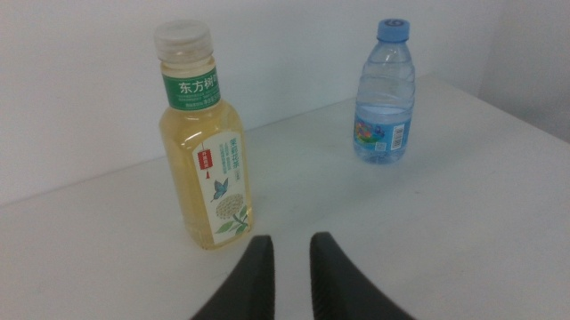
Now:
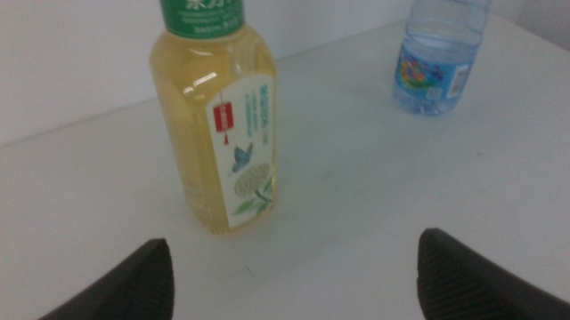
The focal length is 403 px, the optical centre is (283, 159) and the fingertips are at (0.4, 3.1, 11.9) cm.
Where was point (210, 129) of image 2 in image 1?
[196, 168]
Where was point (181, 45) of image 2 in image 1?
[179, 115]
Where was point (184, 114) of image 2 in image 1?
[180, 160]
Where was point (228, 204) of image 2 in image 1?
[212, 224]
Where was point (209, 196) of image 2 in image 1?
[199, 219]
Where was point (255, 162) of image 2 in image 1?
[231, 192]
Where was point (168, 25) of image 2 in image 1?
[171, 103]
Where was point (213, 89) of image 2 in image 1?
[198, 141]
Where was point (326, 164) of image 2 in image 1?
[295, 200]
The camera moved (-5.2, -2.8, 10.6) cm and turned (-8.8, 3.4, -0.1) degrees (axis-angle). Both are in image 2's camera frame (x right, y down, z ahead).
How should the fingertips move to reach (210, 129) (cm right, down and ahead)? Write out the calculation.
Match in image 1: (196, 168)
Lens distortion: small
Corrected for the turn = (196, 168) rotated by (8.8, -3.4, 0.1) degrees = (170, 105)
Disparity in x = 170 - 210 = -40 px
Pixels from centre = 170 - 283 = -113 px
Depth = (focal length * move right - pixels from centre * move ahead) / disparity = (403 * (-5.2) - (-113) * 10.6) / (-40) = (-2095.6 - (-1197.8)) / (-40) = -897.8 / (-40) = 22.4 cm
Right of the camera = (x - centre x) * depth / focal length = (210 - 283) * 22.4 / 403 = -4.1 cm
Down from the camera = (y - centre y) * depth / focal length = (129 - 159) * 22.4 / 403 = -1.7 cm
From the fingertips = (right, down, depth) - fingertips = (-4.1, -1.7, 22.4) - (0.4, 3.1, 11.9) = (-4.5, -4.8, 10.5) cm
Between the fingers? no
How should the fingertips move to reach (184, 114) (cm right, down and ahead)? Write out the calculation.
Match in image 1: (180, 160)
Lens distortion: small
Corrected for the turn = (180, 160) rotated by (8.8, -3.4, 0.1) degrees = (153, 97)
Disparity in x = 153 - 184 = -31 px
Pixels from centre = 153 - 283 = -130 px
Depth = (focal length * move right - pixels from centre * move ahead) / disparity = (403 * (-5.2) - (-130) * 10.6) / (-31) = (-2095.6 - (-1378)) / (-31) = -717.6 / (-31) = 23.1 cm
Right of the camera = (x - centre x) * depth / focal length = (184 - 283) * 23.1 / 403 = -5.7 cm
Down from the camera = (y - centre y) * depth / focal length = (114 - 159) * 23.1 / 403 = -2.6 cm
From the fingertips = (right, down, depth) - fingertips = (-5.7, -2.6, 23.1) - (0.4, 3.1, 11.9) = (-6.1, -5.7, 11.2) cm
Between the fingers? no
